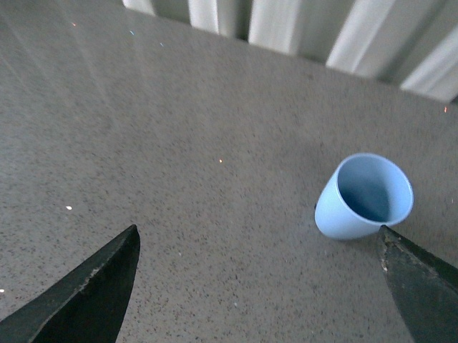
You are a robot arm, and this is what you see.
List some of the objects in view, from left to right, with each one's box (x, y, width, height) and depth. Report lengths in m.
white curtain: [123, 0, 335, 102], 0.453 m
light blue cup: [315, 153, 99, 86], 0.340 m

